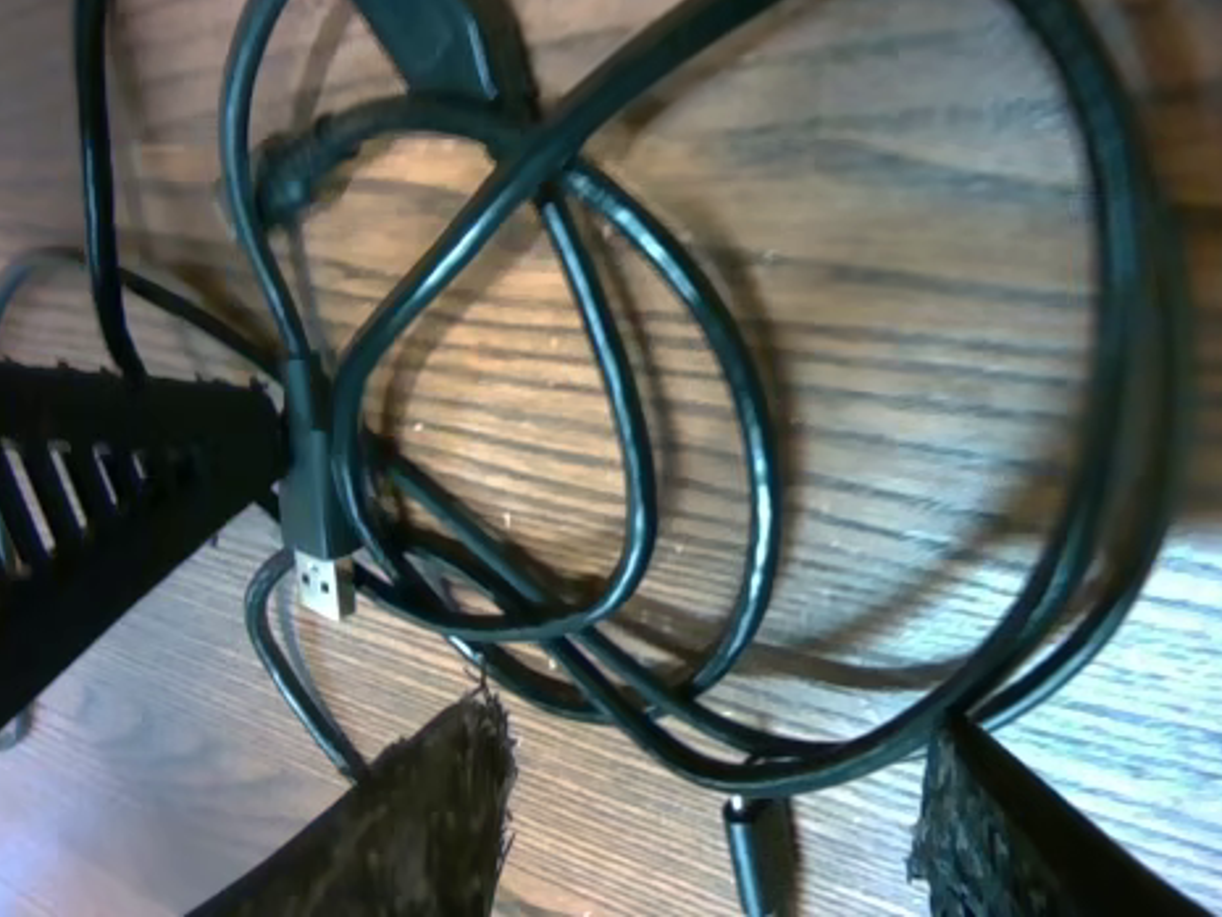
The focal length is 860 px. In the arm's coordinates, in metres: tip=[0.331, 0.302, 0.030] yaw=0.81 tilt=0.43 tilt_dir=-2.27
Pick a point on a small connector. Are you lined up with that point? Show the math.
Small connector: pixel (324, 587)
Where the gripper would land: (829, 575)
Error right in the picture ≈ -0.094 m
Error up in the picture ≈ -0.023 m
Picture right, in the arm's axes = (cos(yaw), sin(yaw)) = (cos(0.81), sin(0.81)) = (0.689, 0.724)
Picture up, in the arm's axes = (-sin(yaw), cos(yaw)) = (-0.724, 0.689)
Move = error right × picture right + error up × picture up = -0.094 × (0.689, 0.724) + (-0.023) × (-0.724, 0.689) = (-0.048, -0.084) m
Goal = tip + move = (0.331, 0.302) + (-0.048, -0.084) = (0.283, 0.218) m
Length of the move = √((-0.048)² + (-0.084)²) = 0.097 m
Lined up (within 0.02 m)? 0.097 ≥ 0.02, so no
